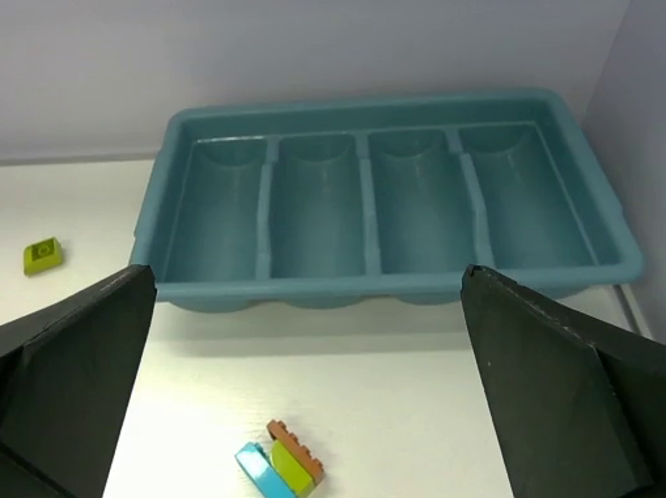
line length the tray at (322, 205) to the green brick at (42, 255) = 36.1 cm
depth at the tray = 67.7 cm
the tray actual length = 51.0 cm
camera-to-green brick at (42, 255) distance = 64.7 cm
